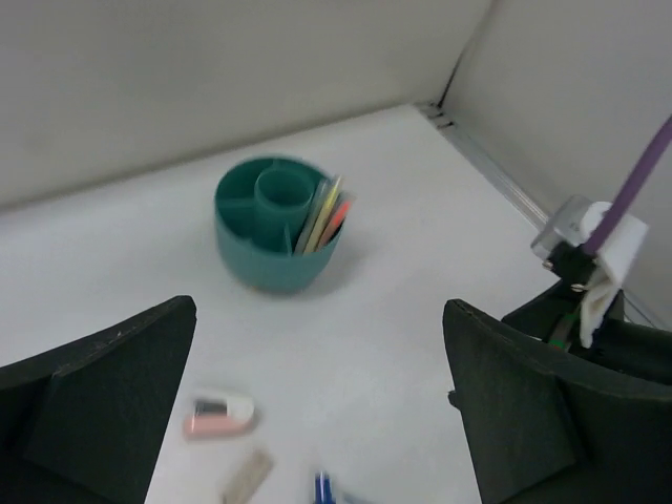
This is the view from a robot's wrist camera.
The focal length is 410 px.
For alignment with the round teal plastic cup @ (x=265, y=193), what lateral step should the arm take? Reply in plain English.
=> The lateral move that lines the hand up with the round teal plastic cup @ (x=265, y=193) is 72 millimeters to the left.
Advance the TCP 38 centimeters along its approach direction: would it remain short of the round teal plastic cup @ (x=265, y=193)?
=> No.
